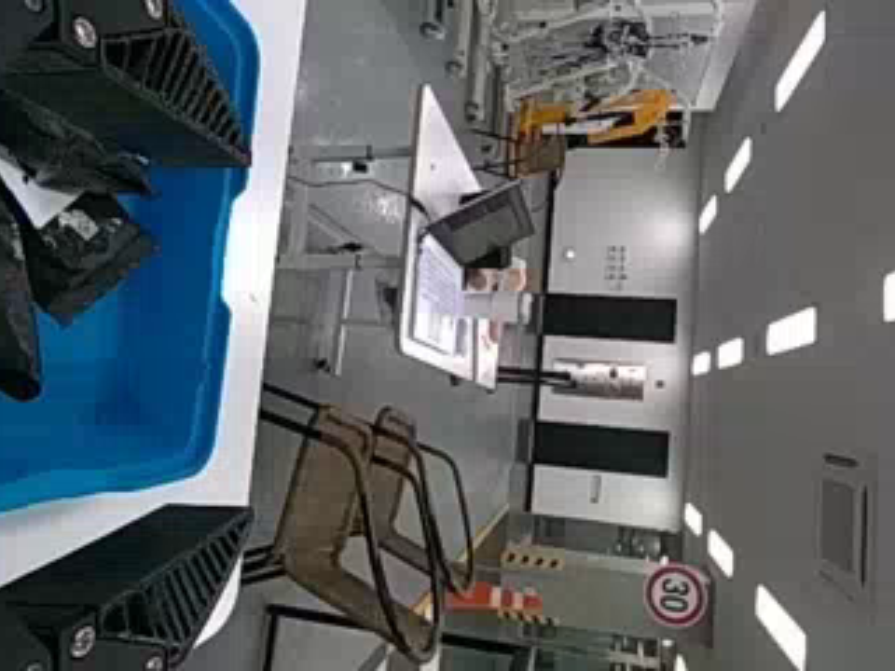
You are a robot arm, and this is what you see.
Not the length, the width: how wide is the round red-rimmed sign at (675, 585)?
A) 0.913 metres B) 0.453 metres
B)
